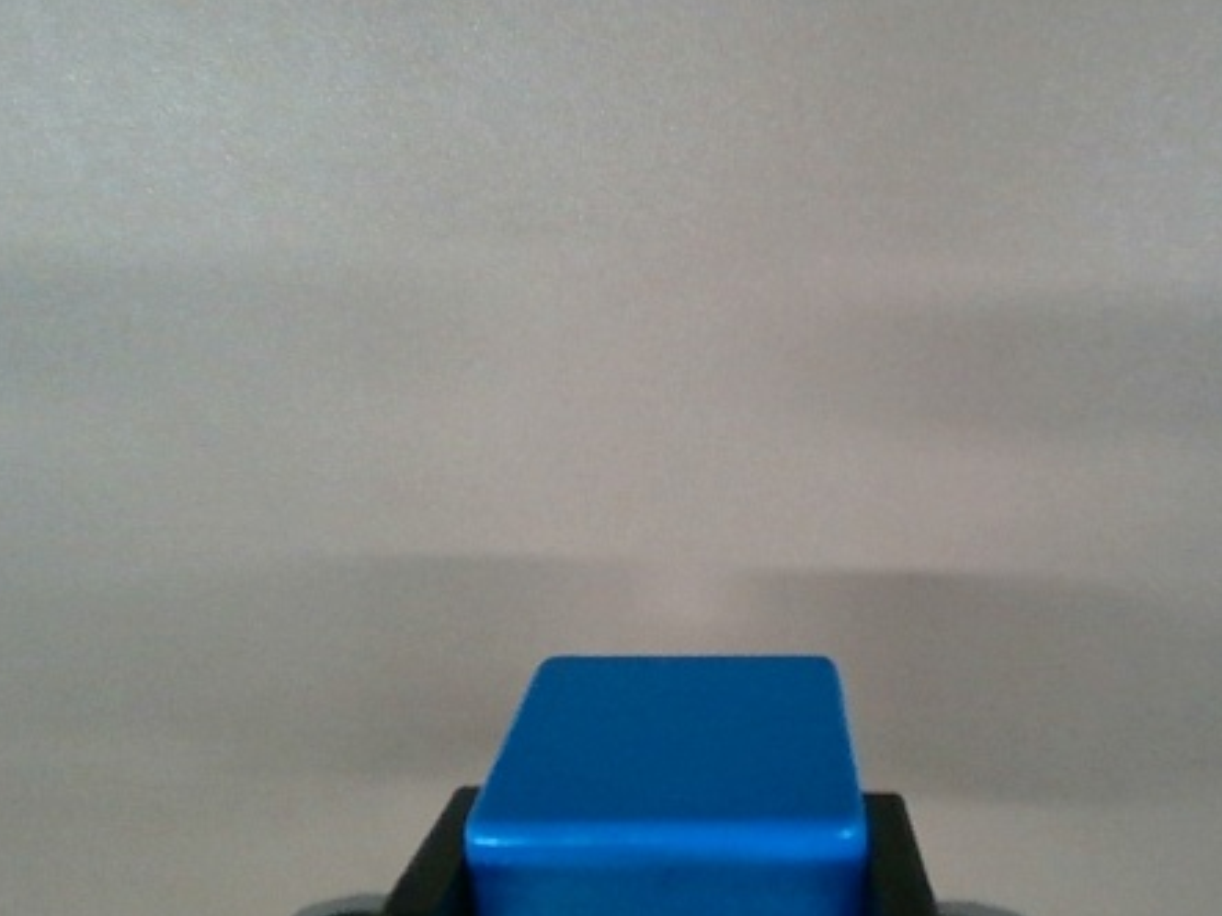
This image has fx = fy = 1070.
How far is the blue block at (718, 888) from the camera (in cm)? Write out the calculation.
Real size: about 4.8 cm
Edges: (475, 888), (862, 888)
Size in the image = 862 - 475 = 387 px
Depth = focal length * real size / size in the image = 1070 * 4.8 / 387 = 13.3 cm
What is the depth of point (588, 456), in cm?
25.6
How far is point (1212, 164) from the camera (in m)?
0.240
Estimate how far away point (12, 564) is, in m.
0.263
